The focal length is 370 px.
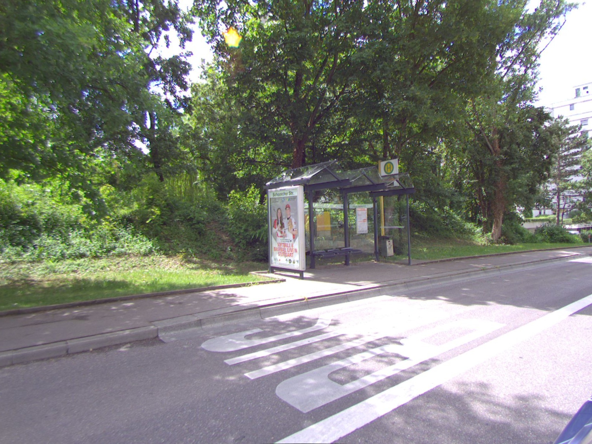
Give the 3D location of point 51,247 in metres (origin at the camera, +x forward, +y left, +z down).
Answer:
(10.58, 6.91, 0.70)

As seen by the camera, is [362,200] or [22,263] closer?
[22,263]

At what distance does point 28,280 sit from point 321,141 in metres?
12.2

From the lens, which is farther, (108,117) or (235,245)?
(235,245)

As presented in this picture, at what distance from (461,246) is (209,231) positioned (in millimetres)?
13275

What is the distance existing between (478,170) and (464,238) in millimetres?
4595

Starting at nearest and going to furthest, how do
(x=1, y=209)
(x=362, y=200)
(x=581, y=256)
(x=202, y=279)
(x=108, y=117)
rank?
(x=108, y=117)
(x=202, y=279)
(x=1, y=209)
(x=581, y=256)
(x=362, y=200)

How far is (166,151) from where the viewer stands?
63.1 feet

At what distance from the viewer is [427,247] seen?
18.2 m

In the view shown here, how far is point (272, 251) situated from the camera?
9837 millimetres

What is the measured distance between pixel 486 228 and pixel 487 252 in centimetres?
1003

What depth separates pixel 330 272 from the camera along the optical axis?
395 inches

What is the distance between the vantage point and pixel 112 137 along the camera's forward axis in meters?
16.0

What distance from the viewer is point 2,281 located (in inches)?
332

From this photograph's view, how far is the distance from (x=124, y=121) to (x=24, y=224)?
23.5 feet

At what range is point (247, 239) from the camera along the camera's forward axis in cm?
1365

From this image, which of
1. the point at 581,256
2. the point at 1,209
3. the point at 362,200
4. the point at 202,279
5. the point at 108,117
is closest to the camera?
the point at 108,117

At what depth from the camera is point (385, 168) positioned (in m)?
13.0

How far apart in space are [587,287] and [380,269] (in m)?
4.84

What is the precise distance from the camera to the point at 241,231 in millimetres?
13715

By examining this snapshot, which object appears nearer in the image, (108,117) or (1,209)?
(108,117)

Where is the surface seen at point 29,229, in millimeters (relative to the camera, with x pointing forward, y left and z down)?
(10832, 7714, 214)

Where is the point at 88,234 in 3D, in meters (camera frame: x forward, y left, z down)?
(11.59, 6.45, 0.37)
